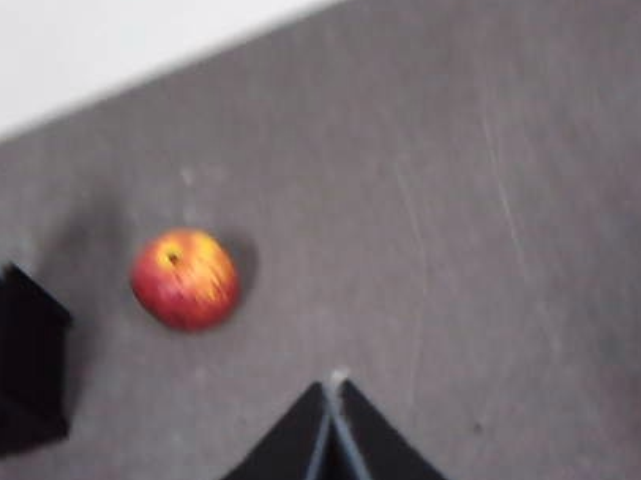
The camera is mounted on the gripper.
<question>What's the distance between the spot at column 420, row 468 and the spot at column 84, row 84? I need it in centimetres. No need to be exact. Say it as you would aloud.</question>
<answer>Seventy-six centimetres.</answer>
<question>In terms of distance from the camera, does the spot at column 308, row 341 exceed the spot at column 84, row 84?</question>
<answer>No.</answer>
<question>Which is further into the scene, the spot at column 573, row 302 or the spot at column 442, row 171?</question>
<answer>The spot at column 442, row 171.</answer>
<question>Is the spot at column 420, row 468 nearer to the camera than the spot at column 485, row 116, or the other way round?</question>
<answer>The spot at column 420, row 468.</answer>
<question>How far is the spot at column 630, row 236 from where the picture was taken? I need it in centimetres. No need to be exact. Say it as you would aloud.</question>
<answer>Forty-eight centimetres.</answer>
